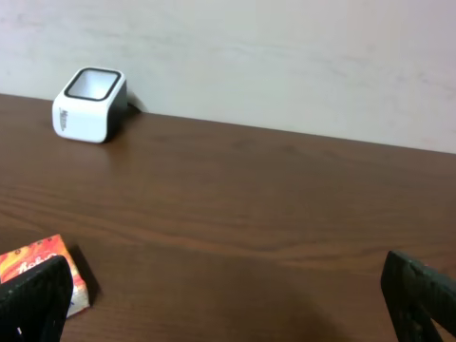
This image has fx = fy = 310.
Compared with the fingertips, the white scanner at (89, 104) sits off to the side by 7.9 inches to the left.
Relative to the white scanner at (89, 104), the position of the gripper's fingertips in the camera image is lower.
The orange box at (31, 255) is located 9.0 inches from the end effector's fingertips.
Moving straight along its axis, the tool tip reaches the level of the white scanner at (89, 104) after 15.2 inches.
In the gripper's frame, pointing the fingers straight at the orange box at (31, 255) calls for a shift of 6.3 inches to the left and 3.9 inches down.
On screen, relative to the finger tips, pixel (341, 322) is lower.
